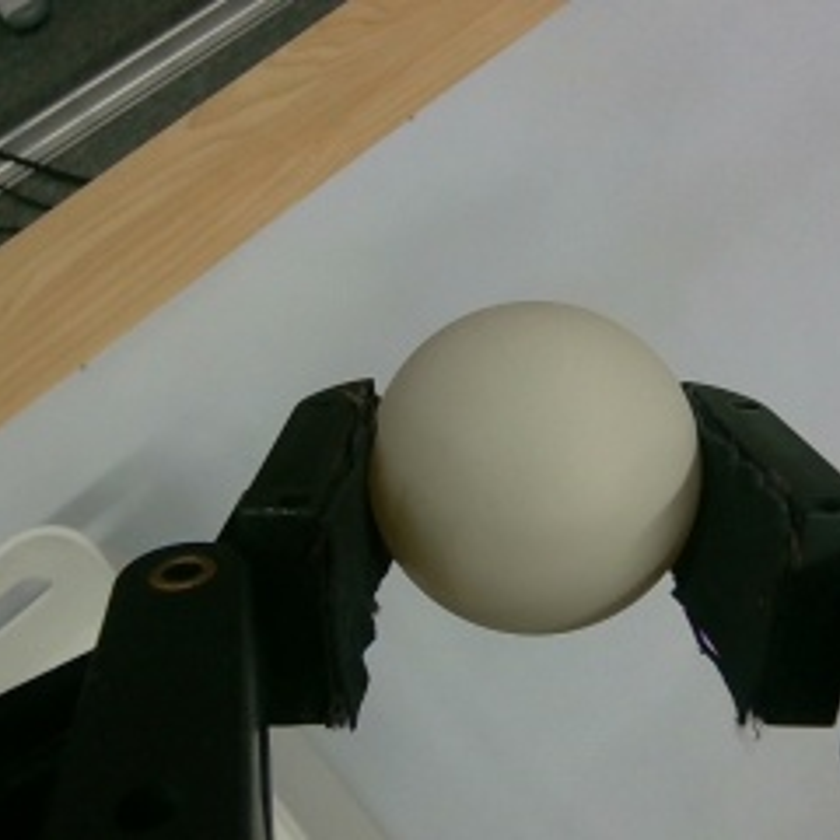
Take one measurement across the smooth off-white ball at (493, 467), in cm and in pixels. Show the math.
Real size ≈ 3.9 cm
Edge pixels: (372, 467), (698, 467)
Size in the image = 698 - 372 = 326 px
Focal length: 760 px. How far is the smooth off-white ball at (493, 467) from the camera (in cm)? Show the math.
Distance from the camera = focal length × real size / size in the image = 760 × 3.9 / 326 = 9.1 cm
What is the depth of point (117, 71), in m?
1.150
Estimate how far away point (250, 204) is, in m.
0.396
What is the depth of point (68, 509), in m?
0.327
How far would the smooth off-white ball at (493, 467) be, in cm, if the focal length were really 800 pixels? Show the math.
Distance from the camera = focal length × real size / size in the image = 800 × 3.9 / 326 = 9.6 cm
